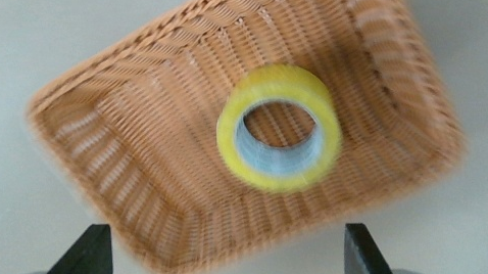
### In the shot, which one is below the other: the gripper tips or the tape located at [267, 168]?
the gripper tips

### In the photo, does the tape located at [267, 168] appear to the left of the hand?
no

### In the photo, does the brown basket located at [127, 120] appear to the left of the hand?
yes

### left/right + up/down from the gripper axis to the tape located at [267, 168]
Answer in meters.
right by 0.023 meters, down by 0.038 meters

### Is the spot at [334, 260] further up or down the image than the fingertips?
down

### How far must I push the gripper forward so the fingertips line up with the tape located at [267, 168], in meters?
roughly 0.213 meters

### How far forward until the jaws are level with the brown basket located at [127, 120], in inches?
roughly 10.0 inches

